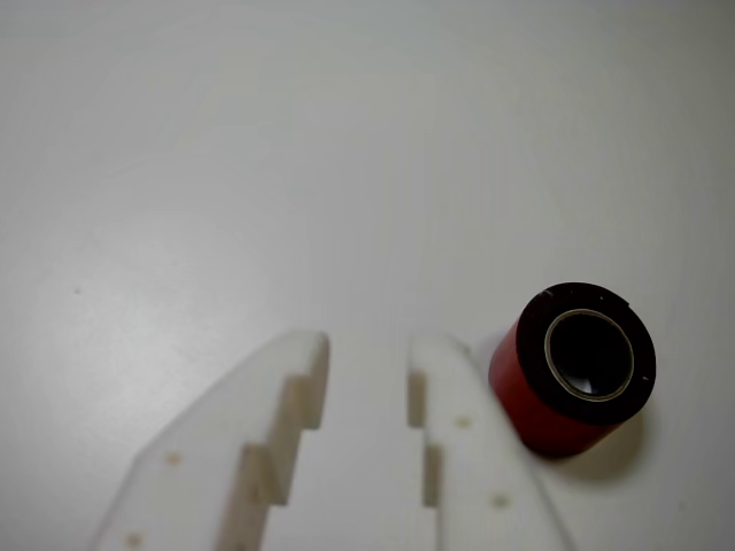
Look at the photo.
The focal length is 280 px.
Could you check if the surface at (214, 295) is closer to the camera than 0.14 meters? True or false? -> false
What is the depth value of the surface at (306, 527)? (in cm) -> 19.6 centimeters
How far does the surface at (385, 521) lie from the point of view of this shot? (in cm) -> 19.7 centimeters
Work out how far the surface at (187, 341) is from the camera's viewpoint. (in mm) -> 230 millimeters
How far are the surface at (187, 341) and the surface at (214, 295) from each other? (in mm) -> 41 millimeters
